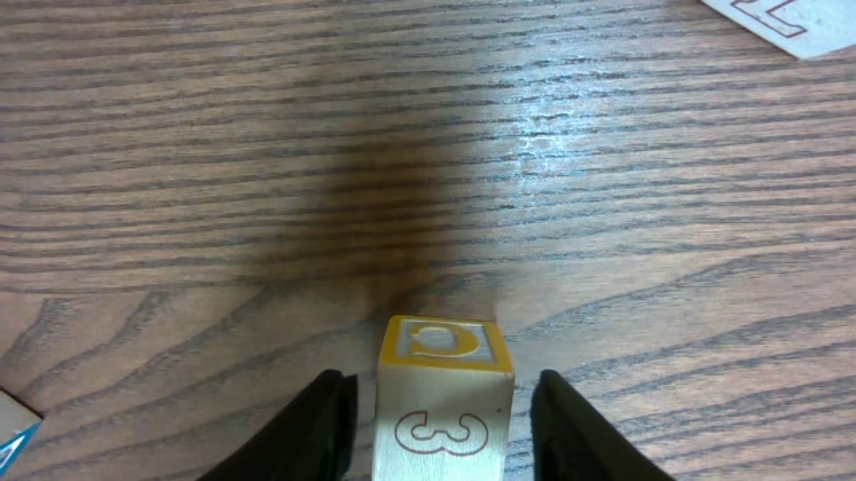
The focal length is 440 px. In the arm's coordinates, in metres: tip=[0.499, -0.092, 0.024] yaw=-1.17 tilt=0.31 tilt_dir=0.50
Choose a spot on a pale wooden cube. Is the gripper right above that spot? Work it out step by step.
Pale wooden cube: at (444, 365)
Going straight down, the gripper lands at: (425, 394)
Error right in the image ≈ 0.004 m
Error up in the image ≈ 0.008 m
Image right, in the arm's axes = (cos(yaw), sin(yaw)) = (cos(-1.17), sin(-1.17)) = (0.390, -0.921)
Image up, in the arm's axes = (-sin(yaw), cos(yaw)) = (0.921, 0.390)
Move = error right × image right + error up × image up = 0.004 × (0.390, -0.921) + 0.008 × (0.921, 0.390) = (0.009, -0.001) m
Target = tip + move = (0.499, -0.092) + (0.009, -0.001) = (0.508, -0.093) m
Distance to move = √(0.009² + (-0.001)²) = 0.009 m
Lined up (within 0.02 m)? 0.009 < 0.02, so yes
